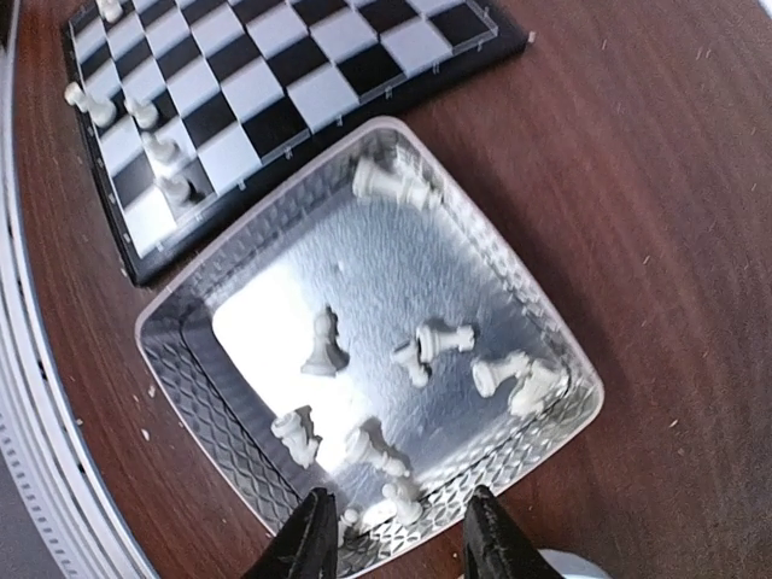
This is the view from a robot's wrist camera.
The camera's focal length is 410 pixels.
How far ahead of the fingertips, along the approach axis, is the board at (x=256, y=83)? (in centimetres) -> 18.3 cm
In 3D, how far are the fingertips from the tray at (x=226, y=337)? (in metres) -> 0.166 m
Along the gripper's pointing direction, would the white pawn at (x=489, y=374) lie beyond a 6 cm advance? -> yes
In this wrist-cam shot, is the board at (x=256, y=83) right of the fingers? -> no
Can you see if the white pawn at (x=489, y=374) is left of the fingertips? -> no
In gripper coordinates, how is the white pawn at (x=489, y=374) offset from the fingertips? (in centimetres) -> right: 4.6 cm; down: 3.3 cm; forward: 10.2 cm
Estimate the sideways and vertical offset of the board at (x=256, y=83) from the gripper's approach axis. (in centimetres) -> left: 8.4 cm; up: 11.2 cm
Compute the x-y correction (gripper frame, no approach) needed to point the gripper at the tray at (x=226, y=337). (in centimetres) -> left: 9.8 cm; down: 2.9 cm
